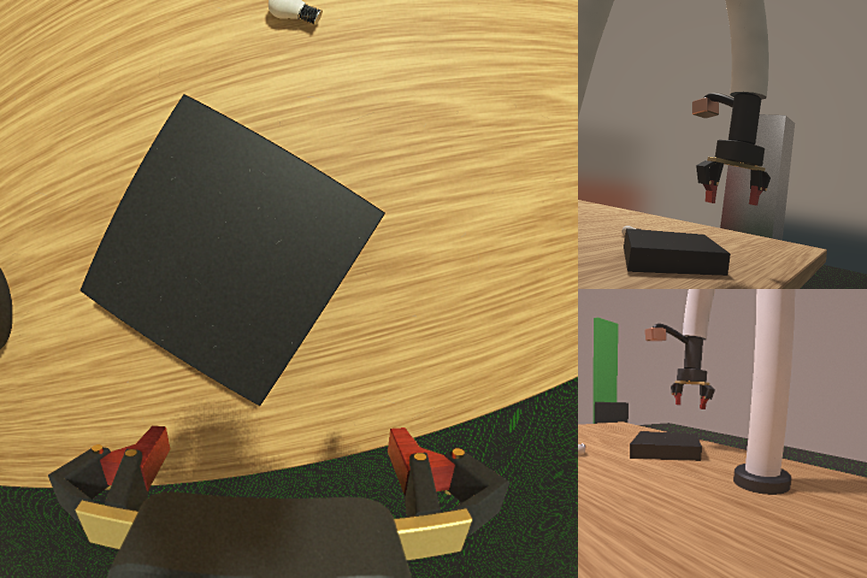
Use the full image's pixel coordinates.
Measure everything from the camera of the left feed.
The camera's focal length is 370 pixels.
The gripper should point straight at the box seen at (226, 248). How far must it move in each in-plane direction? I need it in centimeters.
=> Left 2.9 centimetres / up 7.6 centimetres
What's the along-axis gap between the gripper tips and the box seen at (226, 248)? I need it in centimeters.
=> Around 6.6 centimetres
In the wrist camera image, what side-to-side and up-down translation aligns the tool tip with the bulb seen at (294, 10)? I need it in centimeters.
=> Right 0.7 centimetres / up 22.7 centimetres
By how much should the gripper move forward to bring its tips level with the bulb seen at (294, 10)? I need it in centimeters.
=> Around 8.2 centimetres
